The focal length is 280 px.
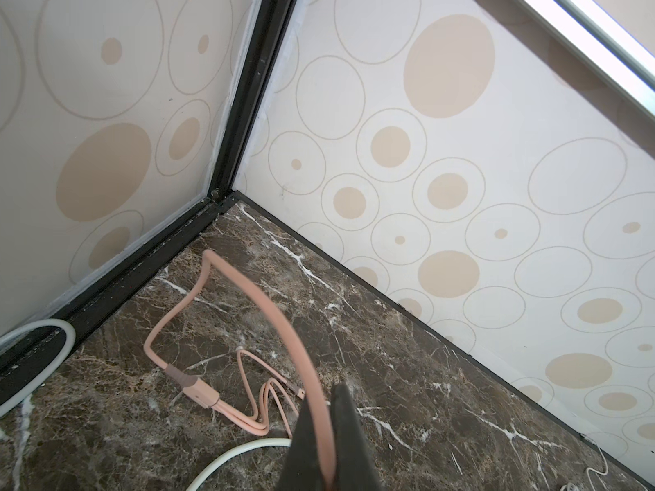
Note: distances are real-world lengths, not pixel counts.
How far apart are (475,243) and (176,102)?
473 millimetres

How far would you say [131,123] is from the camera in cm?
26.1

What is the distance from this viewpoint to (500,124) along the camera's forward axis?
36.7cm

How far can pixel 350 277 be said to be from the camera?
51.6cm

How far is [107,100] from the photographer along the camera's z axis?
225 mm

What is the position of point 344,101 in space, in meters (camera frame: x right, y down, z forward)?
(0.025, -0.196, 0.401)

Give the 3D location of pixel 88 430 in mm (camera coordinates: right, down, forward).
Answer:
(-201, 146, 228)

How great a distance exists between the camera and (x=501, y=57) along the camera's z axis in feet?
1.08

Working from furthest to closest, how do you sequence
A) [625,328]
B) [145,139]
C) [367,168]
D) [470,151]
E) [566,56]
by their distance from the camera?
[625,328], [367,168], [470,151], [566,56], [145,139]

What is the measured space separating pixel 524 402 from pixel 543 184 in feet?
1.41

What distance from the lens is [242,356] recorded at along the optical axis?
1.080 feet

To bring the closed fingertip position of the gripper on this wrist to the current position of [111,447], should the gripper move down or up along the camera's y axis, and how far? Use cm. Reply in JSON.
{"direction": "down", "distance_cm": 10.8}

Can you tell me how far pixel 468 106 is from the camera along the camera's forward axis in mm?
365

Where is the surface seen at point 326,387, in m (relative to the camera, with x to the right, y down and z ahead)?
(-0.001, 0.175, 0.361)

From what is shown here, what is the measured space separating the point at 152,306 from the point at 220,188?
0.25m

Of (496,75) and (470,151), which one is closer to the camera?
(496,75)

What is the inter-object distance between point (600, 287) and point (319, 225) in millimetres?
478

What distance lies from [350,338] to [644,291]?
46.7cm

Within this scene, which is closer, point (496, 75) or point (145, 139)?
point (145, 139)

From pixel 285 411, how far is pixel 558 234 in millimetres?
461

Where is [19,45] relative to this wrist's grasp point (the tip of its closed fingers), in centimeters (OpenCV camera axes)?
(-17.4, -15.8, 6.0)

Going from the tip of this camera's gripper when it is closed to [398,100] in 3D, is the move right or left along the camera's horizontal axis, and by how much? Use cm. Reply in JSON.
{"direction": "right", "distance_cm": 10.1}

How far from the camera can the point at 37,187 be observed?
21.1 cm

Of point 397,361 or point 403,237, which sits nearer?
point 397,361

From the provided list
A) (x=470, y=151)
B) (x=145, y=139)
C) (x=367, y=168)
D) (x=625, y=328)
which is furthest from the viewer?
(x=625, y=328)

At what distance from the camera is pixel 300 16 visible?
1.178 feet

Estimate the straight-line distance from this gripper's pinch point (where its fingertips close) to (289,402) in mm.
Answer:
264
